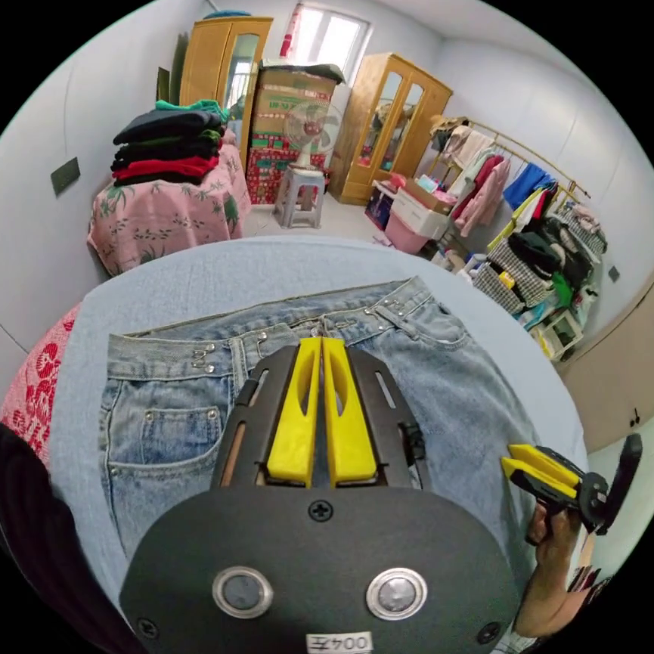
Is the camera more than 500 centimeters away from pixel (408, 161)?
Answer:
no
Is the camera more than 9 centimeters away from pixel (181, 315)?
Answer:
yes
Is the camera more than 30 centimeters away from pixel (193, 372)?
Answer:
no
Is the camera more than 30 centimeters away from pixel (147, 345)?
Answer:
no
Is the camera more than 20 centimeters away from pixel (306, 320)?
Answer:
yes
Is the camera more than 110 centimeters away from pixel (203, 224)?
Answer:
no
